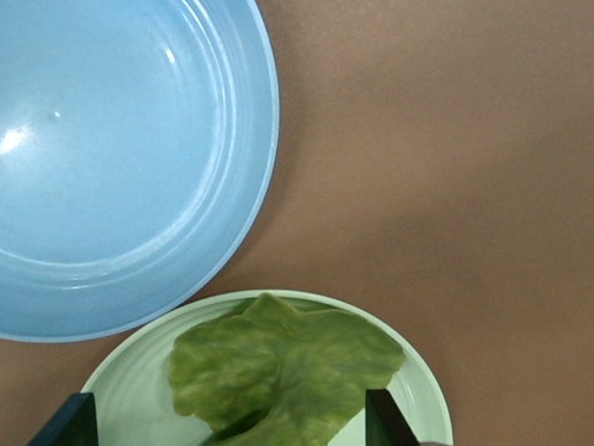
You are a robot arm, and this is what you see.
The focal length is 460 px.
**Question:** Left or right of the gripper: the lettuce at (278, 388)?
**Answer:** right

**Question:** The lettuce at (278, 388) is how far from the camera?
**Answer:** 23.4 cm

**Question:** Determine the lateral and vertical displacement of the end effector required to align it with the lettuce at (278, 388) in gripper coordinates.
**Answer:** right by 1.9 cm, down by 3.0 cm

